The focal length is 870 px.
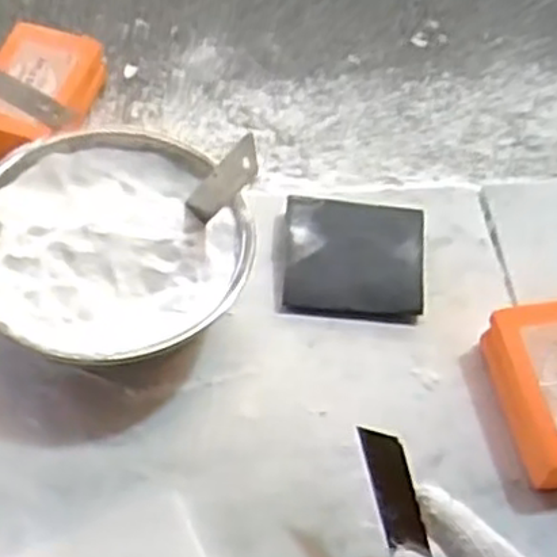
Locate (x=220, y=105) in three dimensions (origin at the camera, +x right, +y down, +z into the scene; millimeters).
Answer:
(-40, -115, 600)

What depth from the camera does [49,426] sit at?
0.43 metres

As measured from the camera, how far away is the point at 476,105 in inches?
24.52

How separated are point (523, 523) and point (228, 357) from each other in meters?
0.17

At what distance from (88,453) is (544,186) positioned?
0.34 meters

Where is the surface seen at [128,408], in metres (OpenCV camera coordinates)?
(-0.077, 0.067, 0.437)

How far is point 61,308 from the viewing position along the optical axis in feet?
1.41

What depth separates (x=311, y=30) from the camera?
0.66 m

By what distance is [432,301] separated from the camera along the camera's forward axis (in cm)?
50.0

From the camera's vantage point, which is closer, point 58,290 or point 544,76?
point 58,290

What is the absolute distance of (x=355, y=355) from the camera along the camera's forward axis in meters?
0.47

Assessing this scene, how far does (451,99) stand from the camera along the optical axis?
62.3 centimetres

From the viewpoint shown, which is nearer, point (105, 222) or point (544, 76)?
point (105, 222)

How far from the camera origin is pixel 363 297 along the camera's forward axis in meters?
0.49

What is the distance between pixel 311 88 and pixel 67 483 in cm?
33.1

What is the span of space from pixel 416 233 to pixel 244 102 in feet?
0.54

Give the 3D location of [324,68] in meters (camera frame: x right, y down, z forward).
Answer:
(0.031, -0.145, 0.632)

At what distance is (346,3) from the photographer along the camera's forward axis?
26.87 inches

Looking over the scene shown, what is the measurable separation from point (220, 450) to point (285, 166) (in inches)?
8.42

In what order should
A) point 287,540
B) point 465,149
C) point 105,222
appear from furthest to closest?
1. point 465,149
2. point 105,222
3. point 287,540

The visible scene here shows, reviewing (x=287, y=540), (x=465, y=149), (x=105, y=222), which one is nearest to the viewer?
(x=287, y=540)

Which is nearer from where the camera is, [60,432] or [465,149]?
[60,432]

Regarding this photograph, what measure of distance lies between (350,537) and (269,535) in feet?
0.13
